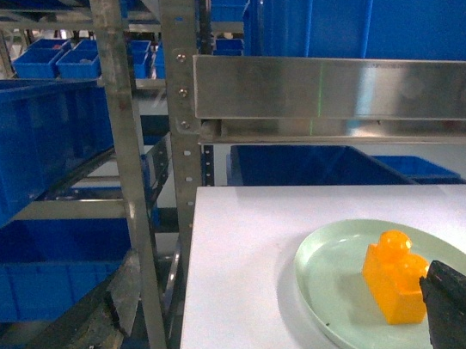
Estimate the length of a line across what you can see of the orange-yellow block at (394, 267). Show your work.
Actual size: about 7.8 cm
Opposite edges: (392, 323), (396, 231)
Size in pixels = sqrt((396 - 392)^2 + (323 - 231)^2) = 92 px
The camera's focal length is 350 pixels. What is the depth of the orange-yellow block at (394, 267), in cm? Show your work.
Depth = focal length * actual size / size in pixels = 350 * 7.8 / 92 = 29.7 cm
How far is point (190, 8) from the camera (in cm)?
46.8
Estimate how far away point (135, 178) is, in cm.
56.9
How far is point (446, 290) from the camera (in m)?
0.090
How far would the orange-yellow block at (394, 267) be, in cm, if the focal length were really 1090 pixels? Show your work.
Depth = focal length * actual size / size in pixels = 1090 * 7.8 / 92 = 92.4 cm
